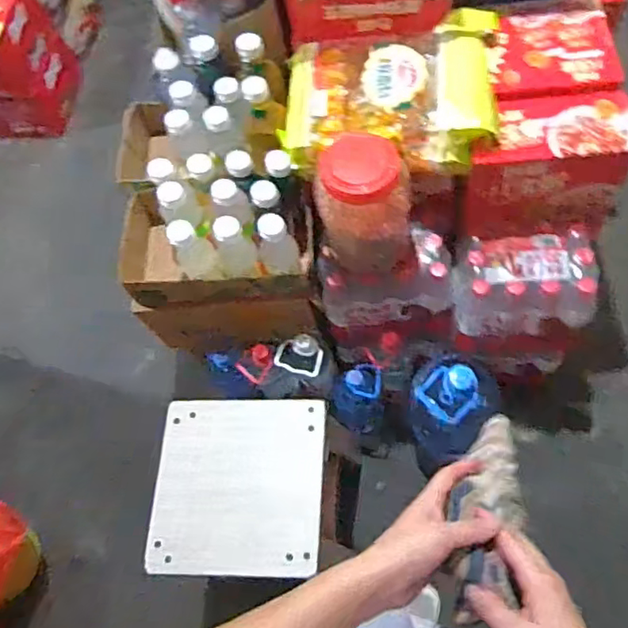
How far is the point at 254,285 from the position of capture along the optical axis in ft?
3.581

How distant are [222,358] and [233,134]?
47.1 centimetres

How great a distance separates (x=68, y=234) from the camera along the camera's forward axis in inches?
77.99

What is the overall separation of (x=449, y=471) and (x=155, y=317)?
0.791 metres

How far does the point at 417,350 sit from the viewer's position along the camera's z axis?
4.018ft

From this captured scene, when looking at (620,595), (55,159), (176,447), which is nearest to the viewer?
(176,447)

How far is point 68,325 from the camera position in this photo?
1.977 metres

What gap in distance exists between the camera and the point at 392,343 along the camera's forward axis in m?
1.180

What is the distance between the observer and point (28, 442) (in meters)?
1.460

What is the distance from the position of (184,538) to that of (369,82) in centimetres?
78.8

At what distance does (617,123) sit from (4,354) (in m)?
1.711

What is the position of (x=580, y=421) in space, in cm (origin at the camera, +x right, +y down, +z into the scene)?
(62.2, 25.0, 129.5)

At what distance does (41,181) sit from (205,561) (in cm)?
141.4

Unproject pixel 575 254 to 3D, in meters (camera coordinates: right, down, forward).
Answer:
(0.480, -0.108, 1.020)

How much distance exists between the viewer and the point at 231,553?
0.920 meters

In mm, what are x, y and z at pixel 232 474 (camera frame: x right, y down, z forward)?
(-126, 260, 970)

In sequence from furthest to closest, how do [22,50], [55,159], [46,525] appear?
[55,159]
[22,50]
[46,525]

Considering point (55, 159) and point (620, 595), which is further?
point (55, 159)

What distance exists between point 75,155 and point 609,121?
1.629m

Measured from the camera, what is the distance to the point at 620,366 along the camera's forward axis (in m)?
1.370

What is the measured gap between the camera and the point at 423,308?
1.137 meters

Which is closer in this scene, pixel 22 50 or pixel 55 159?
pixel 22 50

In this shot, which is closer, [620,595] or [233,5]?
[233,5]
